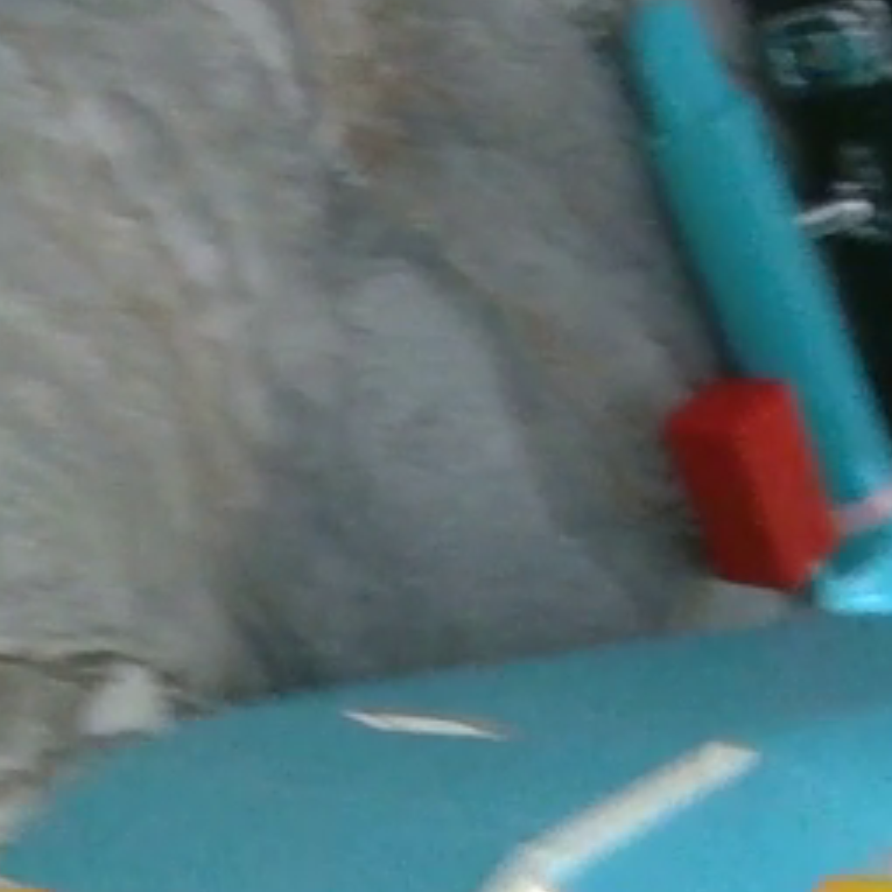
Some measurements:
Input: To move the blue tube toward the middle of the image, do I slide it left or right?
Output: left
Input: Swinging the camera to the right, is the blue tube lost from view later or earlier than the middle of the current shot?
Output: later
